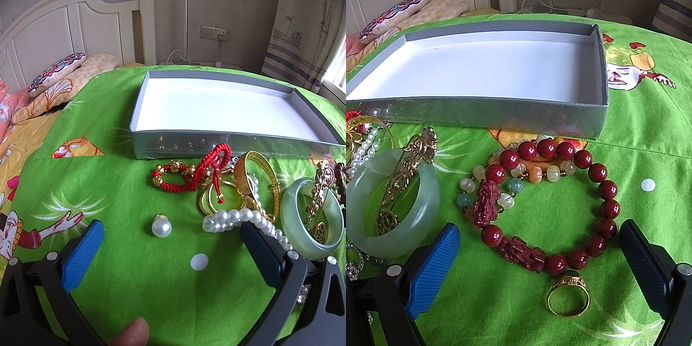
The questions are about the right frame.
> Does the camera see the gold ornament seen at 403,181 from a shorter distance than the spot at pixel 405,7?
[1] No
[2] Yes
2
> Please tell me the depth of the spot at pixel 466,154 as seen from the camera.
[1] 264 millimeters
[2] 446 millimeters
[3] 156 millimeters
3
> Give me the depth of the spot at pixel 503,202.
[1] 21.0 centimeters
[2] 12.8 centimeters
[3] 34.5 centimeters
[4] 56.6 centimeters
2
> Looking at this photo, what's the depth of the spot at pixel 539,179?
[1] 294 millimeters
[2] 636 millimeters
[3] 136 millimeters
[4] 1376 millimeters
3
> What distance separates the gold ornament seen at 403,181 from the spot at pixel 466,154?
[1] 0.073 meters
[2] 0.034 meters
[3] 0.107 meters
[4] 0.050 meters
4
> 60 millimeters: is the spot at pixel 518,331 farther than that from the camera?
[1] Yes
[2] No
1
